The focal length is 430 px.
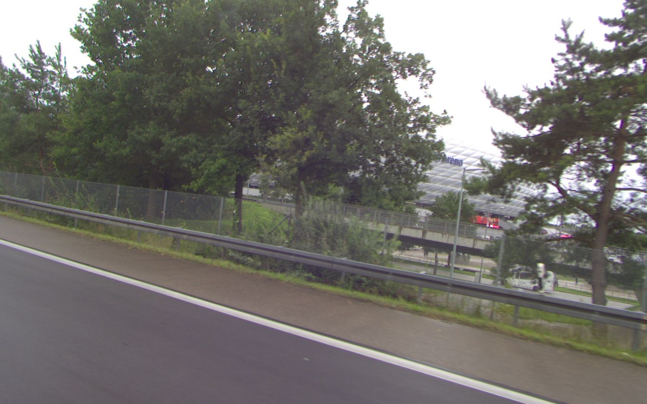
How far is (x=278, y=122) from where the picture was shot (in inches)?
649

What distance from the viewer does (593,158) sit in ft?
40.8

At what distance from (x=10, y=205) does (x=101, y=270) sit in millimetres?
16531

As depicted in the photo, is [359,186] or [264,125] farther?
[264,125]

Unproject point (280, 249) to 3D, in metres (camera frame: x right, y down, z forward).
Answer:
(-1.15, 1.21, 11.27)

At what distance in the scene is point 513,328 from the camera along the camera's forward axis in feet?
27.2

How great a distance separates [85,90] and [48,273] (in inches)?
613

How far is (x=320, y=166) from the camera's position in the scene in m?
14.1

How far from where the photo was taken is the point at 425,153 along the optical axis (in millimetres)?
13545

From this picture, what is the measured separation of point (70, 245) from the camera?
11798 mm

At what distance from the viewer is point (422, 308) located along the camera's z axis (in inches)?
350

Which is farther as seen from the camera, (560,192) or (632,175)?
(560,192)

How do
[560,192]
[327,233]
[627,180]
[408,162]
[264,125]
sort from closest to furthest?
[327,233] → [627,180] → [560,192] → [408,162] → [264,125]

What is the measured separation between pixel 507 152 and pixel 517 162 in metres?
1.47

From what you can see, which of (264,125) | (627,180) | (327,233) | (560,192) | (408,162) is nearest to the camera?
(327,233)

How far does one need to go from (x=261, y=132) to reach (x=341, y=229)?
591 centimetres

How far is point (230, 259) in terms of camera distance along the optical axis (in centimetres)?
1272

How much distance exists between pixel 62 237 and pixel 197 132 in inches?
303

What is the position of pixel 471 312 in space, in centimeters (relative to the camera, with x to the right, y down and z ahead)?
(350, 252, 1012)

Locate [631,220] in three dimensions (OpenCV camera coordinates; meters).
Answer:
(8.01, 0.47, 11.34)

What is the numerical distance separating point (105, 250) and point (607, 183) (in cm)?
1448

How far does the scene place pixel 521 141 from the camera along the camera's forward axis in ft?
39.1

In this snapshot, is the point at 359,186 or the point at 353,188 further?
the point at 353,188
